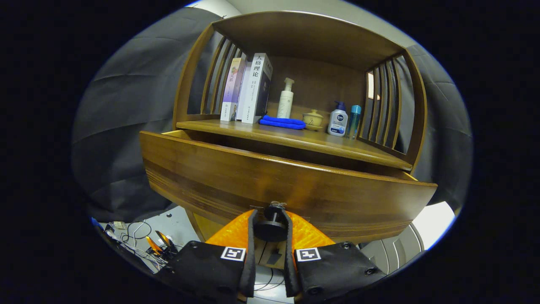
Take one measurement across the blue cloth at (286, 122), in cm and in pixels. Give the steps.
Physical size ≈ 13.1 cm
Edges: (260, 119), (305, 125)
Apparent size = √((305 - 260)² + (125 - 119)²) = 45 px
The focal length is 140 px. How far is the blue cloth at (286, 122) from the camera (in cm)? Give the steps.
Distance from the camera = focal length × physical size / apparent size = 140 × 13.1 / 45 = 40.8 cm
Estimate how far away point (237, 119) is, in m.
0.40
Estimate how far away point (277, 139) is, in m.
0.21
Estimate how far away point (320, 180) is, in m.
0.13
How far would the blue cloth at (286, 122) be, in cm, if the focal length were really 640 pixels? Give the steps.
Distance from the camera = focal length × physical size / apparent size = 640 × 13.1 / 45 = 186.3 cm
